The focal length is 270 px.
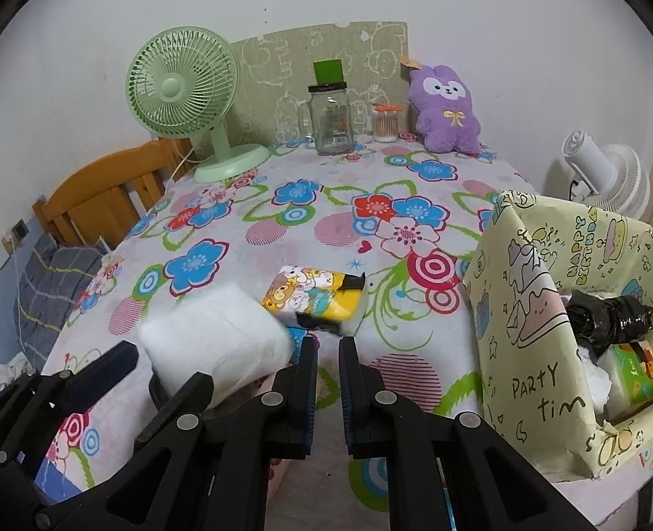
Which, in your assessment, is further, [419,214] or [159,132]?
[159,132]

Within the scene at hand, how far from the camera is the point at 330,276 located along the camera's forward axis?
20.7 cm

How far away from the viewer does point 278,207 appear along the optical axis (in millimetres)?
358

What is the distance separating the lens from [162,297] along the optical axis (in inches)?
10.17

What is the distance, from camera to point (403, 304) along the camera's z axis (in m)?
0.212

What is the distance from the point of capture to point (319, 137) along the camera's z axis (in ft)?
1.544

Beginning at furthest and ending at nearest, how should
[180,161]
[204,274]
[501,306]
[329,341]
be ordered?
[180,161], [204,274], [329,341], [501,306]

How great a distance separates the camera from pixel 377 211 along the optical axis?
12.50 inches

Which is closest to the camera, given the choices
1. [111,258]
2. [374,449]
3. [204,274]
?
[374,449]

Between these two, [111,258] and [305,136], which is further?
[305,136]

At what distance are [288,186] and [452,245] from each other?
0.259 meters

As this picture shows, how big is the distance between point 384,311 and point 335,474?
0.128m

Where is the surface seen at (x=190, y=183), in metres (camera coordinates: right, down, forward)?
(-0.291, -0.180, 0.513)

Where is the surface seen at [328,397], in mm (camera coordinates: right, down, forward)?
(1, 87, 164)

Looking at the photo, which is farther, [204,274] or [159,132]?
[159,132]

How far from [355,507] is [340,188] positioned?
1.188 feet

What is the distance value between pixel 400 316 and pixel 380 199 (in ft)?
0.609

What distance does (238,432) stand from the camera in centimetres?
6.1

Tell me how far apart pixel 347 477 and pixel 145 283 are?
0.302 m

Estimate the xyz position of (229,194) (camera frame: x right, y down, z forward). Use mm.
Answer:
(-163, -121, 425)

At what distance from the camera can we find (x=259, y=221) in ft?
1.110

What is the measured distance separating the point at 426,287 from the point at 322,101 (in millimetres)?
383

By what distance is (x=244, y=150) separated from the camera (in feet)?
1.769
